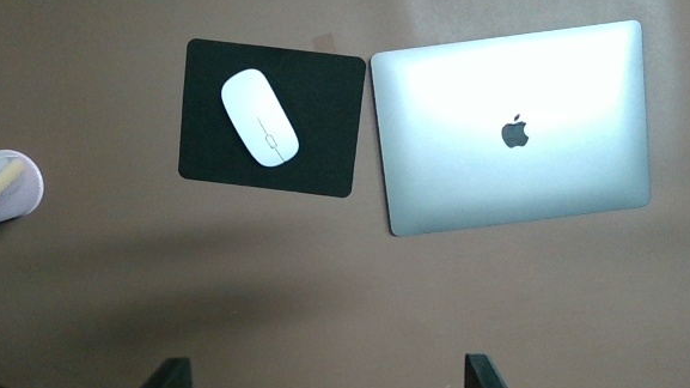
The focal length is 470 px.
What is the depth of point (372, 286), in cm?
55.8
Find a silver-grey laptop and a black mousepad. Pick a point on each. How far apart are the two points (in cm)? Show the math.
Silver-grey laptop: at (514, 128), depth ≈ 52.5 cm
Black mousepad: at (317, 86), depth ≈ 52.9 cm
Difference across the image ≈ 22.9 cm
Depth difference = 52.9 − 52.5 = 0.4 cm
Distance = √(difference across the image² + depth difference²) = √(22.9² + 0.4²) = 22.9 cm
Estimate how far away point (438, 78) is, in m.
0.520
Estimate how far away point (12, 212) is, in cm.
52.5
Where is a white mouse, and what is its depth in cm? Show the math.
Position in the image: (254, 108)
Edge pixels: (235, 74), (282, 163)
Span in pixels = √((282 − 235)² + (163 − 74)²) = 101 px
Physical span ≈ 11.1 cm
Distance = focal length × physical span / span in pixels = 470 × 11.1 / 101 = 51.7 cm
